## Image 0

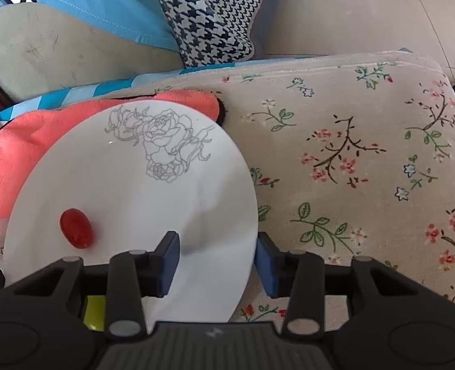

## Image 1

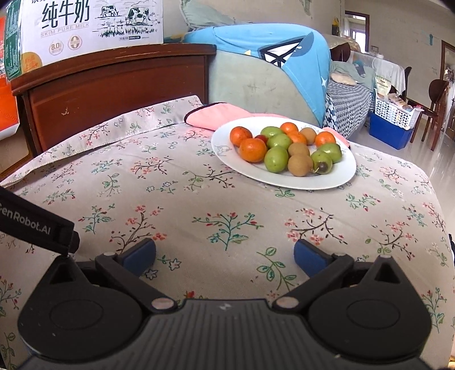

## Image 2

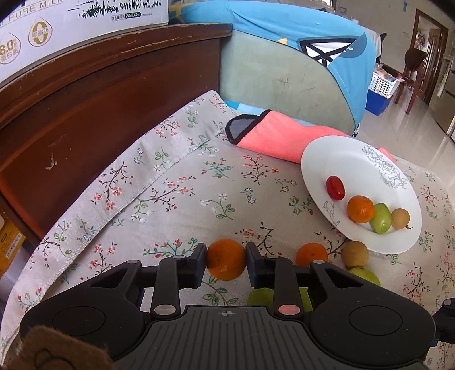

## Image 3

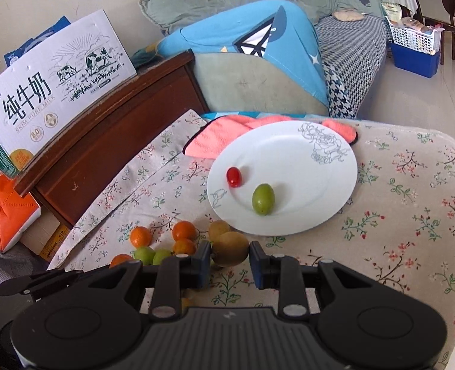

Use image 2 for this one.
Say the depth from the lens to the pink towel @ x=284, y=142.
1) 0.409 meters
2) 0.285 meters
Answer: 2
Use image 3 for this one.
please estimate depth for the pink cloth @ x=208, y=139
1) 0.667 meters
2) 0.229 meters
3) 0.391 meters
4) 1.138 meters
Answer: 3
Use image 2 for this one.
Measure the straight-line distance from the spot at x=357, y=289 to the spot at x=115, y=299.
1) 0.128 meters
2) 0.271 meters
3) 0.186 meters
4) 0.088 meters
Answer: 4
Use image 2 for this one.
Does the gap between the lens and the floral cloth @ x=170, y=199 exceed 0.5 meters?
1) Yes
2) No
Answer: 2
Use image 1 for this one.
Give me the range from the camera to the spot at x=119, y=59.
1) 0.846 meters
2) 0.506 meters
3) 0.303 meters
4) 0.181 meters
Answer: 3
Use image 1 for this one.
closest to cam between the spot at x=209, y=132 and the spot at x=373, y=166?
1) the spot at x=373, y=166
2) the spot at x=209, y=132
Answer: 1
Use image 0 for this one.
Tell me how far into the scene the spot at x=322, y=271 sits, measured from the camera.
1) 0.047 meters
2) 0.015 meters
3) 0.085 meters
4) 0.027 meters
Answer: 3
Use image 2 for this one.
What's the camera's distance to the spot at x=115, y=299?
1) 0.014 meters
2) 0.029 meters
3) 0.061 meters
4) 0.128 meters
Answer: 3
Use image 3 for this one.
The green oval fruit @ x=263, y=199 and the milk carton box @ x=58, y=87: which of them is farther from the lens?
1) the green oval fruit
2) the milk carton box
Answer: 2
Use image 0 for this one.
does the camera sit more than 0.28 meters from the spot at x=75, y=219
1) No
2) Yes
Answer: 1
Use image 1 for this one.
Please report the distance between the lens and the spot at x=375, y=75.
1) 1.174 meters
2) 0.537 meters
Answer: 1
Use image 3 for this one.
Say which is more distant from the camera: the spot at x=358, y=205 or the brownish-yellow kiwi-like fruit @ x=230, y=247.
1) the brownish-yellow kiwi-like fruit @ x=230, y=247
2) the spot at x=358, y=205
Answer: 2
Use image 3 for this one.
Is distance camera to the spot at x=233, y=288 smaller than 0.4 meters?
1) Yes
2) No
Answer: 1
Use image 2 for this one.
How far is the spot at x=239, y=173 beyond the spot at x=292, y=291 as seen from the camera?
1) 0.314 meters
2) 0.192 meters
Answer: 2
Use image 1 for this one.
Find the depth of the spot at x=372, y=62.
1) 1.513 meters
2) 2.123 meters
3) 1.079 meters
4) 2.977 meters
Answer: 1
